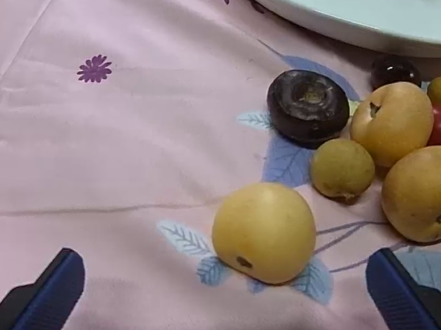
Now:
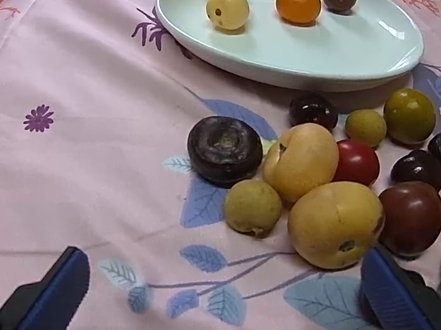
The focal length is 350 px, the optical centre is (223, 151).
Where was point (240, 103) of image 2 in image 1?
[318, 61]
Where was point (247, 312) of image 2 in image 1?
[334, 288]
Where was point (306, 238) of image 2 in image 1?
[407, 205]
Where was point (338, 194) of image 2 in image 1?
[440, 158]
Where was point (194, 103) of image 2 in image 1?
[270, 57]
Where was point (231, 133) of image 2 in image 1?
[317, 88]
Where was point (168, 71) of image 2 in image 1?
[239, 23]
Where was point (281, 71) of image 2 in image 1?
[365, 27]
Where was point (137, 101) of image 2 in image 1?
[205, 53]
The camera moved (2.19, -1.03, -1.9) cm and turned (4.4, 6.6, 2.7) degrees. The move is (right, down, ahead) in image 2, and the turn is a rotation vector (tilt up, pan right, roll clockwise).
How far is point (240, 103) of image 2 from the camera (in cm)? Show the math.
Same point in image 1: (318, 61)
Lens distortion: too large to triangulate
Depth ≈ 24.6 cm
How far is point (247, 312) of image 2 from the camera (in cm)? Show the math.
Same point in image 1: (334, 288)
Lens distortion: too large to triangulate
Depth ≈ 14.6 cm
